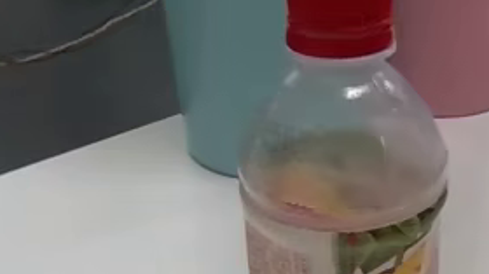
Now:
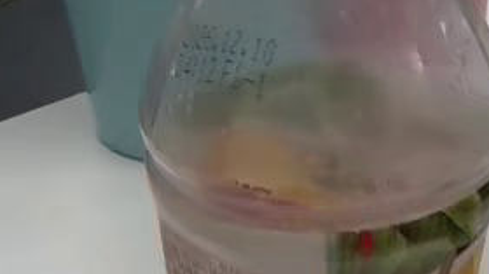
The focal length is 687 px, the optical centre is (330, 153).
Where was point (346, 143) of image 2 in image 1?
[344, 186]
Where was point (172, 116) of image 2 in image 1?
[255, 165]
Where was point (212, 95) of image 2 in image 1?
[277, 156]
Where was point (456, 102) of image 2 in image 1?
[405, 166]
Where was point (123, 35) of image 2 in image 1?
[214, 76]
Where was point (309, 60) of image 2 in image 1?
[327, 142]
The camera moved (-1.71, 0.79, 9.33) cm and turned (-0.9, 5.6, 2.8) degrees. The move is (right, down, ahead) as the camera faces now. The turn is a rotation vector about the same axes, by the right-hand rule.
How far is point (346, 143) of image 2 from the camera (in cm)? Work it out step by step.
Match in image 1: (344, 186)
Lens distortion: small
With the camera's turn undone = (344, 186) rotated by (0.9, -5.6, -2.8) degrees = (278, 176)
Shift in x = 278 − 346 = -68 px
Pixels from centre = 278 − 330 = -52 px
Depth = (focal length × move right − pixels from centre × move ahead) / shift = (687 × (-1.71) − (-52) × 9.33) / (-68) = (-1174.77 − (-485.16)) / (-68) = -689.61 / (-68) = 10.1 cm
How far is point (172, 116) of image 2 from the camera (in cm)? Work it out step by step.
Match in image 1: (255, 165)
Lens distortion: small
With the camera's turn undone = (255, 165) rotated by (0.9, -5.6, -2.8) degrees = (187, 160)
Shift in y = 160 − 116 = 44 px
Pixels from centre = 160 − 153 = 7 px
Depth = (focal length × move down − pixels from centre × move ahead) / shift = (687 × 0.79 − 7 × 9.33) / 44 = (542.73 − 65.31) / 44 = 477.42 / 44 = 10.9 cm
